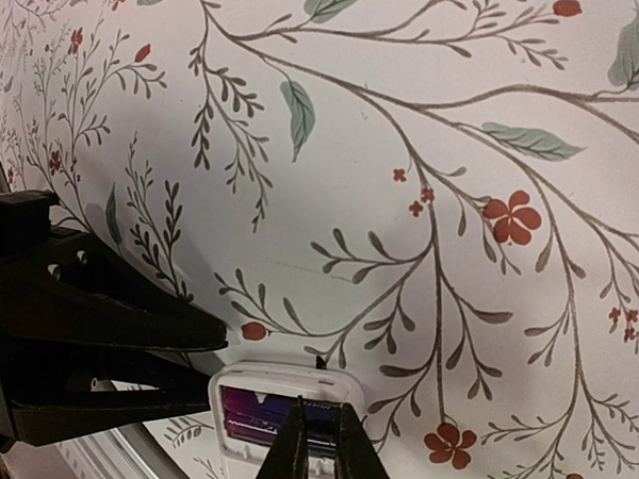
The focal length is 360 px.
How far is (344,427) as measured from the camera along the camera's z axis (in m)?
0.079

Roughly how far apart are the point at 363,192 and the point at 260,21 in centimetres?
7.4

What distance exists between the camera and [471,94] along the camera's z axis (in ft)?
0.295

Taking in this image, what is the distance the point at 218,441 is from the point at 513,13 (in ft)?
0.564

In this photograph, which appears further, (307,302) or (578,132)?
(307,302)

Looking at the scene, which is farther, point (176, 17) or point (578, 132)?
point (176, 17)

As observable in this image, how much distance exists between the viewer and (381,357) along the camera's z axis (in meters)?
0.107

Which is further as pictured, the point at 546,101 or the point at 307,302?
the point at 307,302

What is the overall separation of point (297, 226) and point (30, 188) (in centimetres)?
21.3

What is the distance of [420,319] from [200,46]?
12.8 centimetres

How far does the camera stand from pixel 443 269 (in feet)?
0.321

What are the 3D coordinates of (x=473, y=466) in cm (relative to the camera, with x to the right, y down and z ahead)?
(5.1, 7.5, 9.6)

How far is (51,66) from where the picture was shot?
0.592 ft

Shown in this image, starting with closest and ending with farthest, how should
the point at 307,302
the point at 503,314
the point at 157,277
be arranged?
the point at 503,314, the point at 307,302, the point at 157,277

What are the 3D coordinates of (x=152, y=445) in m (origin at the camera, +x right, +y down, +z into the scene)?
(-0.091, 0.114, 0.164)

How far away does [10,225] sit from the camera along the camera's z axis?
100 mm

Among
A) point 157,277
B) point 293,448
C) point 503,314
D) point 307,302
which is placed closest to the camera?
point 293,448

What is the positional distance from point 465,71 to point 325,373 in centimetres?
10.1

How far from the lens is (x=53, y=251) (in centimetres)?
10.8

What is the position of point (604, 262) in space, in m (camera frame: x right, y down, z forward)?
(0.078, 0.007, 0.079)

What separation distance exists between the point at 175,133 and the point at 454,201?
0.351 ft

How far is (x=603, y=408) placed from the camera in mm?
79

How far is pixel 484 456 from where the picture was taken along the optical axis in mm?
95
